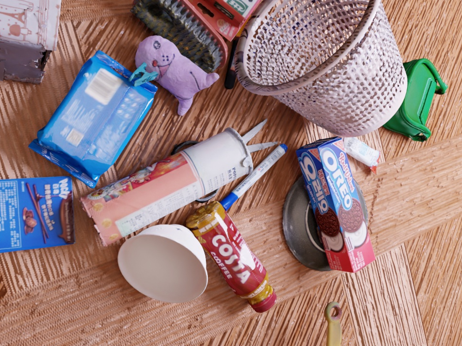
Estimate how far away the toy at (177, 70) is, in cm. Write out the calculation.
Opposite edges: (142, 40), (196, 93)
Physical size across the line of sight ≈ 10.3 cm
Size in pixels = √((196 − 142)² + (93 − 40)²) = 76 px
Focal length ≈ 440 px
Distance from the camera = focal length × physical size ÷ size in pixels = 440 × 10.3 ÷ 76 = 59.6 cm
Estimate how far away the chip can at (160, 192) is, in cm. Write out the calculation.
Opposite edges: (87, 214), (260, 128)
Physical size across the line of sight ≈ 25.2 cm
Size in pixels = √((260 − 87)² + (214 − 128)²) = 193 px
Distance from the camera = focal length × physical size ÷ size in pixels = 440 × 25.2 ÷ 193 = 57.5 cm
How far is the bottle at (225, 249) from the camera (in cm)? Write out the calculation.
Opposite edges: (199, 208), (270, 308)
Physical size across the line of sight ≈ 17.7 cm
Size in pixels = √((270 − 199)² + (308 − 208)²) = 123 px
Distance from the camera = focal length × physical size ÷ size in pixels = 440 × 17.7 ÷ 123 = 63.3 cm
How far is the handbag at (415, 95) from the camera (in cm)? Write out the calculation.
Opposite edges: (429, 60), (404, 135)
Physical size across the line of sight ≈ 14.5 cm
Size in pixels = √((429 − 404)² + (135 − 60)²) = 79 px
Distance from the camera = focal length × physical size ÷ size in pixels = 440 × 14.5 ÷ 79 = 80.8 cm
